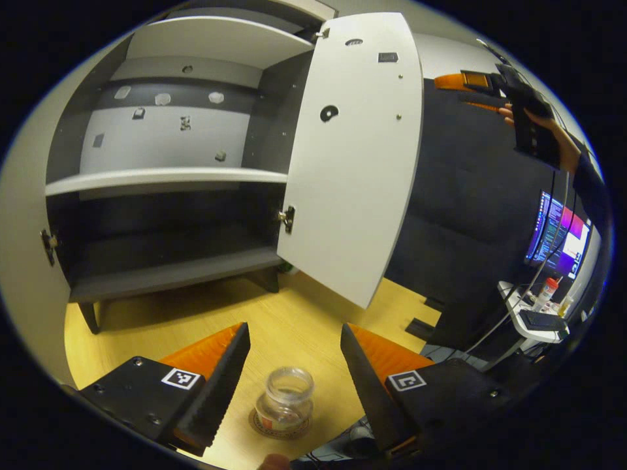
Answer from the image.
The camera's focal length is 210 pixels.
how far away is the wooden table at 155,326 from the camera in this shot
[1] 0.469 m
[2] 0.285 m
[2] 0.285 m
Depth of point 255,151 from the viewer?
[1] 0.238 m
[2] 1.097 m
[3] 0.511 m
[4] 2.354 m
[3] 0.511 m
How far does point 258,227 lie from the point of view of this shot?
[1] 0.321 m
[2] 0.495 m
[2] 0.495 m
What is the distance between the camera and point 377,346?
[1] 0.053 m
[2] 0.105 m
[2] 0.105 m
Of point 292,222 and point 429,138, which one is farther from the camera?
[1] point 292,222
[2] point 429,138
[2] point 429,138
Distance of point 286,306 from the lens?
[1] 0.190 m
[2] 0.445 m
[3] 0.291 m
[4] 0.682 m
[2] 0.445 m
